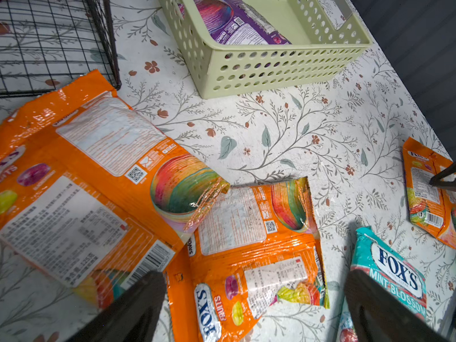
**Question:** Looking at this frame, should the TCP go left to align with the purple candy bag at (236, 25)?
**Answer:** Yep.

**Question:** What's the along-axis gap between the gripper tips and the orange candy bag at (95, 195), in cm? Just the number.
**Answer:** 5.9

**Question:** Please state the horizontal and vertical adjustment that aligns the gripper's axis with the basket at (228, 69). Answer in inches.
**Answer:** 1.0 to the left; 3.4 up

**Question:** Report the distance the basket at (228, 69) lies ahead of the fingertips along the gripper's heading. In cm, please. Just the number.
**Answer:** 16.9

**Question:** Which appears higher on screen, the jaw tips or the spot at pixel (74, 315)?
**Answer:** The jaw tips.

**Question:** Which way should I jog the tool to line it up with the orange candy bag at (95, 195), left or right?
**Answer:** left

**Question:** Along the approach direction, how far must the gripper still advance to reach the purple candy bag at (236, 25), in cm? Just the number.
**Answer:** 25.1

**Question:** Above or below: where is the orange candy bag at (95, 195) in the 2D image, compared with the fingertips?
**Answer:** Above.

